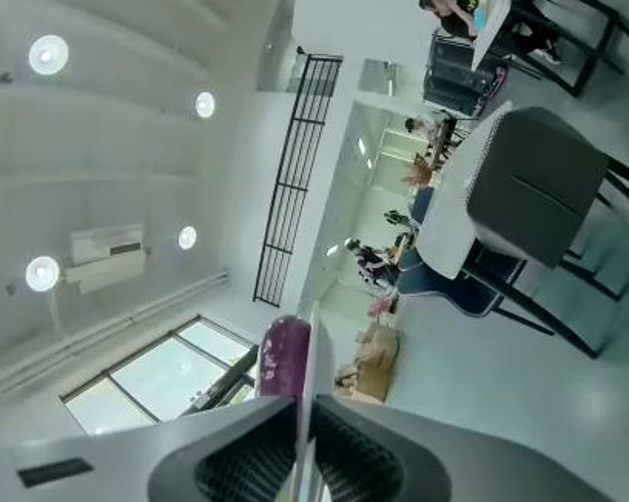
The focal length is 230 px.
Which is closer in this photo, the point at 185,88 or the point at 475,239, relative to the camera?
the point at 475,239

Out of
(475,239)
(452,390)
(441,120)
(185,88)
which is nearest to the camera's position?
(475,239)

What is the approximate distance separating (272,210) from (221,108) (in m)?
2.960

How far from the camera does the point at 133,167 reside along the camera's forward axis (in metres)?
4.006

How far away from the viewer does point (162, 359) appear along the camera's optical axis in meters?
3.844

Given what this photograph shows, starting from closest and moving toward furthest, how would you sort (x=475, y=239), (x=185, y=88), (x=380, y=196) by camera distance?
(x=475, y=239)
(x=185, y=88)
(x=380, y=196)

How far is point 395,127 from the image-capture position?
298.51 inches

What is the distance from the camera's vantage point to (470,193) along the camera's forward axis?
546 mm

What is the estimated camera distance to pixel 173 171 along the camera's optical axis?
16.198 ft

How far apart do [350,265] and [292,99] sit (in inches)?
210.97

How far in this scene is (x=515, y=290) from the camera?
0.663 meters

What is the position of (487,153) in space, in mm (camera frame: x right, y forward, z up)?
(425, 495, 254)

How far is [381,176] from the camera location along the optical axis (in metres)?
7.716

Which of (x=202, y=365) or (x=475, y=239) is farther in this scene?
(x=202, y=365)

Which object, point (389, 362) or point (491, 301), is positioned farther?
point (389, 362)

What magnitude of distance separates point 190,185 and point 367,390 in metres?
6.070

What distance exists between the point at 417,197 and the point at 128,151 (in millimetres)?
5186

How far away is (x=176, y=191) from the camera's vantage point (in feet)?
16.918

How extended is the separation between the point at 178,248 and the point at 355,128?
5358mm

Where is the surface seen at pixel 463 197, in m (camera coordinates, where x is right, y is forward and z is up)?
(0.624, 0.899, 0.238)

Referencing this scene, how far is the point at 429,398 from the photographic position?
2.065 m

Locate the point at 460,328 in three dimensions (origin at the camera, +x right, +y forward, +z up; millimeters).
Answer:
(1599, 2214, -802)

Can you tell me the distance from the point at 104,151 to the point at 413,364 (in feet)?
21.380
